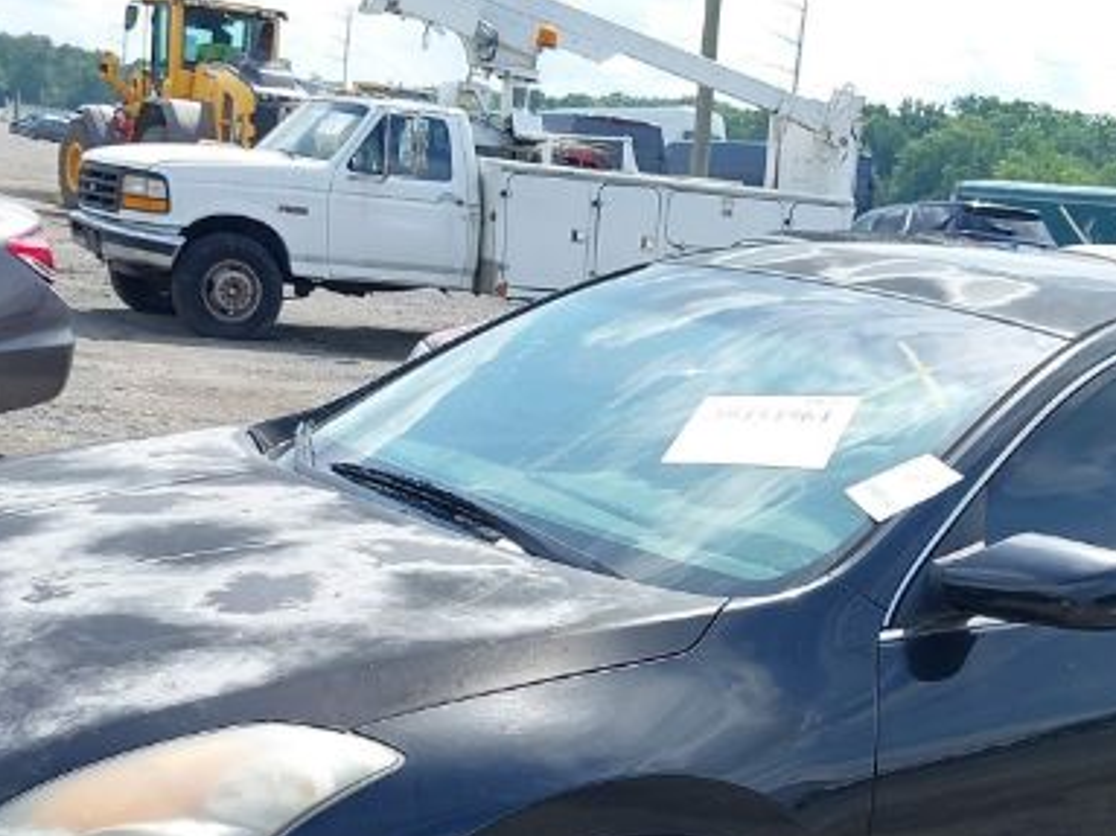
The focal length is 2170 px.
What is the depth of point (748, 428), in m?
4.06
